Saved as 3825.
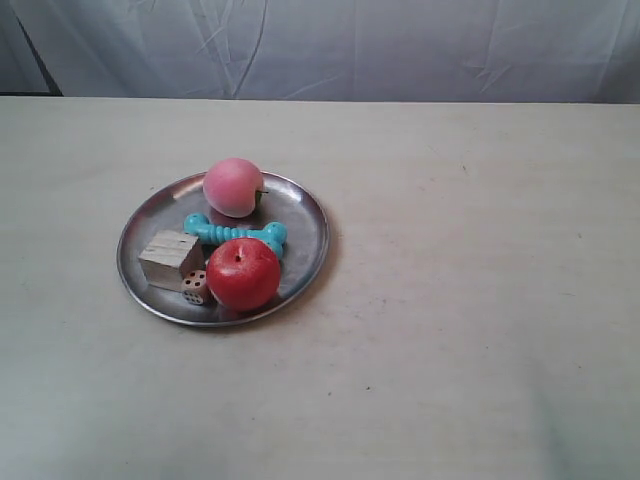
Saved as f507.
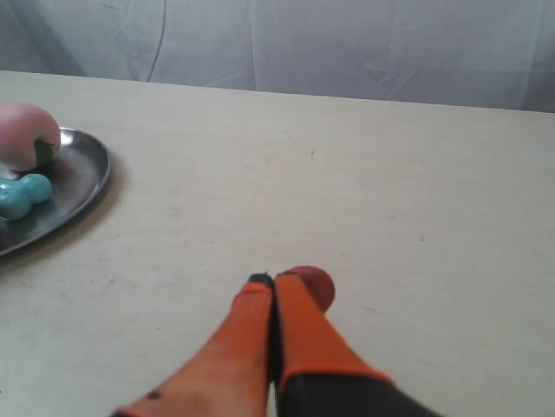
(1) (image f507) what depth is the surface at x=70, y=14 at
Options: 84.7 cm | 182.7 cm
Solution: 84.7 cm
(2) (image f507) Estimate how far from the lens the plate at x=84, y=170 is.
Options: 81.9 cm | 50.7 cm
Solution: 50.7 cm
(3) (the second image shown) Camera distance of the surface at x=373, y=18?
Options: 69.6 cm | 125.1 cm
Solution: 69.6 cm
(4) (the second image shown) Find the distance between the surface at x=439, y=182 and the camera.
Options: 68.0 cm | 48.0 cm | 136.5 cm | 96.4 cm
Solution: 48.0 cm
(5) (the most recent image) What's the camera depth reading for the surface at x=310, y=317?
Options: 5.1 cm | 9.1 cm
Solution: 9.1 cm
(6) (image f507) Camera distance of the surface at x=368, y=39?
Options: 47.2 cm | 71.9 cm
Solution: 71.9 cm
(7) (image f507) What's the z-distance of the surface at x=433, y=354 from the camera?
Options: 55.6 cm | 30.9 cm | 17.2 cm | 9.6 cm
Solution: 30.9 cm
